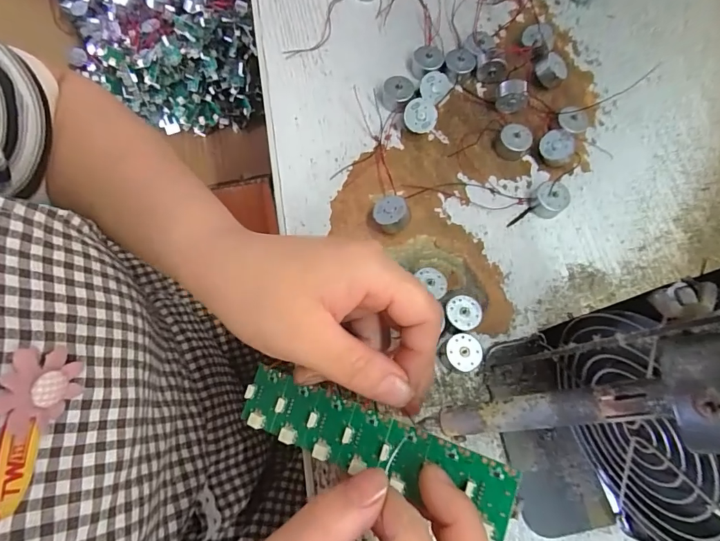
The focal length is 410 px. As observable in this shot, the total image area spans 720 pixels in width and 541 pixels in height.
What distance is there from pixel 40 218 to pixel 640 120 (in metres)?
0.412

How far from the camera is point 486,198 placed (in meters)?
0.303

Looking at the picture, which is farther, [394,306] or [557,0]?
[557,0]

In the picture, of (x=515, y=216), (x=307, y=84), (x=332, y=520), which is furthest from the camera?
(x=307, y=84)

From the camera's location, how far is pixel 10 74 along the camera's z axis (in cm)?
22.8

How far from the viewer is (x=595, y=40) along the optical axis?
0.355 meters

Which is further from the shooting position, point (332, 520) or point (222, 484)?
point (222, 484)

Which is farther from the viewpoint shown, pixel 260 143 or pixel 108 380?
pixel 260 143

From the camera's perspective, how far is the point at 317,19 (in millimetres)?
346

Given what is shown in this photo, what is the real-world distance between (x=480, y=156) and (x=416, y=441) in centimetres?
21.6

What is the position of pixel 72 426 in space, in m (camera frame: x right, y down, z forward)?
(-0.132, 0.071, 0.190)

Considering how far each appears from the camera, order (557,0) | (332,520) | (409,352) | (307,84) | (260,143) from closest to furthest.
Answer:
(332,520)
(409,352)
(307,84)
(557,0)
(260,143)

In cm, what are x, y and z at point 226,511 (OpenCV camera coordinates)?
(-10.9, 19.8, 34.0)

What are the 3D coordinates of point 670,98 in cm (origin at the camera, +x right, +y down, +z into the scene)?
(25.5, -14.1, 34.0)

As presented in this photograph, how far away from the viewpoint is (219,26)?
483 mm

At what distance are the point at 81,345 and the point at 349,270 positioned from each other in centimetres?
13.5

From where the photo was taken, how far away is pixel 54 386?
0.569 feet

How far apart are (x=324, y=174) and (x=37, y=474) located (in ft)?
0.754

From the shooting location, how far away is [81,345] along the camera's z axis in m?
0.198

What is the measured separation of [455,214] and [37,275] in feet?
0.804

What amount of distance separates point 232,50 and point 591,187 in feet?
1.366

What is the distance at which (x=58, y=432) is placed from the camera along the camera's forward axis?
18.5 centimetres

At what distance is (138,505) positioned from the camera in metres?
0.214
